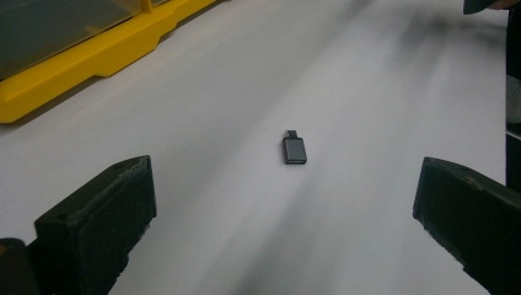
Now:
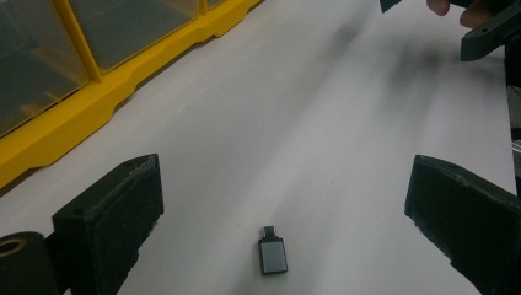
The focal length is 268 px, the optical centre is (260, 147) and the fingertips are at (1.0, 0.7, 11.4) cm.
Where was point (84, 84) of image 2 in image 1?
[137, 12]
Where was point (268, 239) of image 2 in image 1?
[291, 137]
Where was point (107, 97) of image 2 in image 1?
[155, 26]
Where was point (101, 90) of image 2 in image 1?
[150, 19]
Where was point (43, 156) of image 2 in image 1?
[104, 67]
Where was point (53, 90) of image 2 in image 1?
[113, 13]
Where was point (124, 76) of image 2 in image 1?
[170, 10]
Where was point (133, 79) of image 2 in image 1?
[176, 14]
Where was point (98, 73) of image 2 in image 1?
[150, 5]
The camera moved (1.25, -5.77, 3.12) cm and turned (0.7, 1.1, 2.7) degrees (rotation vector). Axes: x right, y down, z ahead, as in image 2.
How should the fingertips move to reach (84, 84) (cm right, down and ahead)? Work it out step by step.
Same point in image 1: (137, 12)
Lens distortion: small
With the camera's turn undone = (137, 12) rotated by (-0.7, -1.1, -2.7) degrees = (125, 21)
Shift in y = 21 − 84 = -63 px
Pixels from centre = 21 − 147 = -126 px
Depth = (focal length × move down − pixels from centre × move ahead) ÷ shift = (268 × (-5.77) − (-126) × 3.12) ÷ (-63) = (-1546.36 − (-393.12)) ÷ (-63) = -1153.24 ÷ (-63) = 18.3 cm
Right of the camera ≈ -12.2 cm
Down from the camera ≈ -4.4 cm
Offset = (right, down, depth) − fingertips = (-12.2, -4.4, 18.3) − (1.0, 0.7, 11.4) = (-13.2, -5.1, 6.9) cm
Would closing now pinch that exact spot? no
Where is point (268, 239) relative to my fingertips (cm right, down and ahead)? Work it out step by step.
Same point in image 1: (291, 137)
Lens distortion: small
With the camera's turn undone = (291, 137) rotated by (-0.7, -1.1, -2.7) degrees = (285, 139)
Shift in y = 139 − 239 = -100 px
Pixels from centre = 139 − 147 = -8 px
Depth = (focal length × move down − pixels from centre × move ahead) ÷ shift = (268 × (-5.77) − (-8) × 3.12) ÷ (-100) = (-1546.36 − (-24.96)) ÷ (-100) = -1521.4 ÷ (-100) = 15.2 cm
Right of the camera = (x − centre x) × depth ÷ focal length = (268 − 260) × 15.2 ÷ 268 = 0.5 cm
Down from the camera = (y − centre y) × depth ÷ focal length = (239 − 147) × 15.2 ÷ 268 = 5.2 cm
Offset = (right, down, depth) − fingertips = (0.5, 5.2, 15.2) − (1.0, 0.7, 11.4) = (-0.5, 4.5, 3.8) cm
Would closing now pinch that exact spot? no
